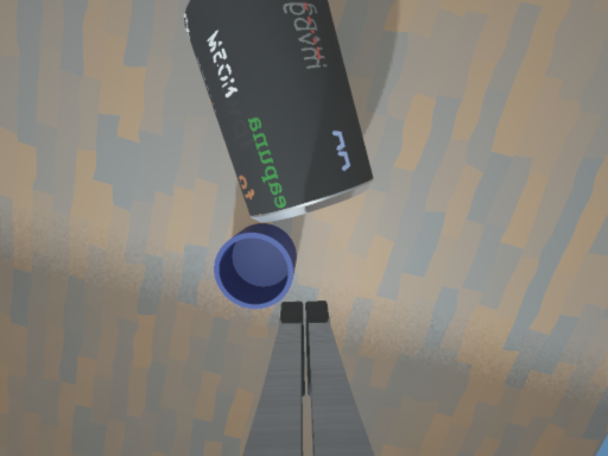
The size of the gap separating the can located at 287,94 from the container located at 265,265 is 1 cm.
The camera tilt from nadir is 12 deg.
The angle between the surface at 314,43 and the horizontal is 37 deg.
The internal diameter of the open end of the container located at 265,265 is 4 cm.
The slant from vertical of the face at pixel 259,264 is 90 deg.
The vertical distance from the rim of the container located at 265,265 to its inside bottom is 3 cm.
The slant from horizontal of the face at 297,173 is 2 deg.
